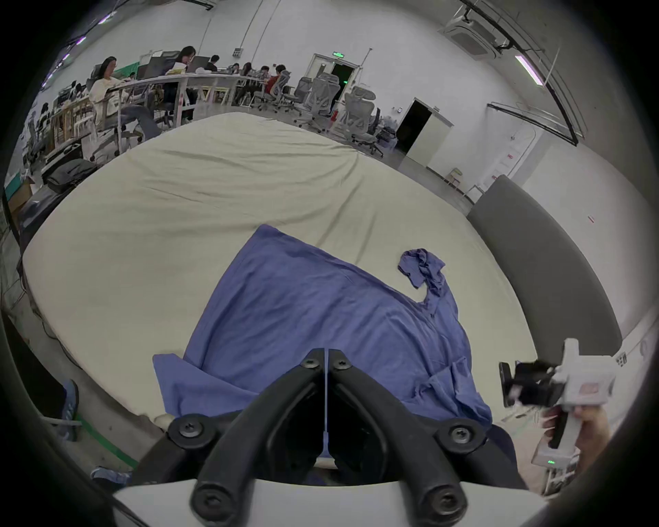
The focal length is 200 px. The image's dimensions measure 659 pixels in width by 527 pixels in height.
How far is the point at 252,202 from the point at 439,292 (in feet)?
1.703

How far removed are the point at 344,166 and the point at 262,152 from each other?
1.129ft

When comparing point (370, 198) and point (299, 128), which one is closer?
point (370, 198)

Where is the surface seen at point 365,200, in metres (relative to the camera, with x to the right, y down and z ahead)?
(0.118, -0.213, 0.619)

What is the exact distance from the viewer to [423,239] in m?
0.614

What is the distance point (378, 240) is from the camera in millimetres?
499

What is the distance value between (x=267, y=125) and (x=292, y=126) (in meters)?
0.177

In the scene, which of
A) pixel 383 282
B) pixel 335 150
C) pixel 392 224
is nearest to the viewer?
pixel 383 282

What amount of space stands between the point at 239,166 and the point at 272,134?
407mm

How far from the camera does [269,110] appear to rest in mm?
3451

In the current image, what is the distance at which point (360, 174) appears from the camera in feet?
2.516

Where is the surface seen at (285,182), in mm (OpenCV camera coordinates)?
(-126, -231, 511)

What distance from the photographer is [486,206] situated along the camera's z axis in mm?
1118

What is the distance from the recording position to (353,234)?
472 millimetres

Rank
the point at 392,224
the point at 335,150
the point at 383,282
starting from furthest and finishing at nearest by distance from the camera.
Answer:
the point at 335,150 > the point at 392,224 > the point at 383,282

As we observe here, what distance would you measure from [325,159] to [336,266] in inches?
22.52

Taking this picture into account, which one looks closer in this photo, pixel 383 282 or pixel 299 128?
pixel 383 282

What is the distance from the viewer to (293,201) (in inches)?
18.40

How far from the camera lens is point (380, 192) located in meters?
0.718

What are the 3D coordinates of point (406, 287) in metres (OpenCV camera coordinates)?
(0.177, 0.054, 0.432)

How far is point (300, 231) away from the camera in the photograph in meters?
0.408

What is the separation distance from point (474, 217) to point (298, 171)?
138.0 centimetres
